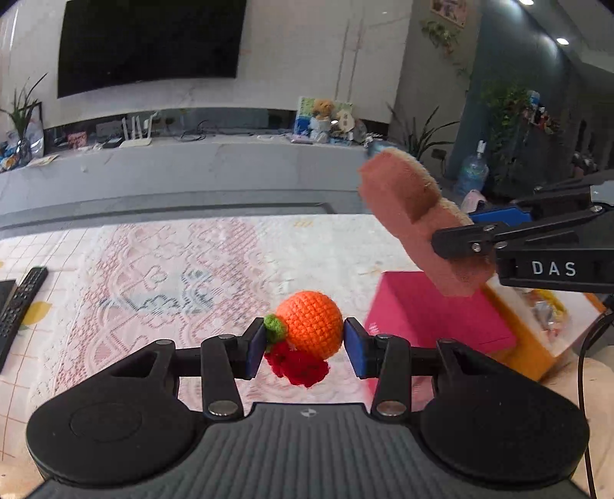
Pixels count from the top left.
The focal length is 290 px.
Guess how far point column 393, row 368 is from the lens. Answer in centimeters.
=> Approximately 8.1 cm
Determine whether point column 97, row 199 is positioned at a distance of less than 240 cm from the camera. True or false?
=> True
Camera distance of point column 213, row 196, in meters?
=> Approximately 1.586 m
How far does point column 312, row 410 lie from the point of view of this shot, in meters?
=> Approximately 0.062 m
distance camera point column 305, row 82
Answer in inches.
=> Approximately 63.6 in
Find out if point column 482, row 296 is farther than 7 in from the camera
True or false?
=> True
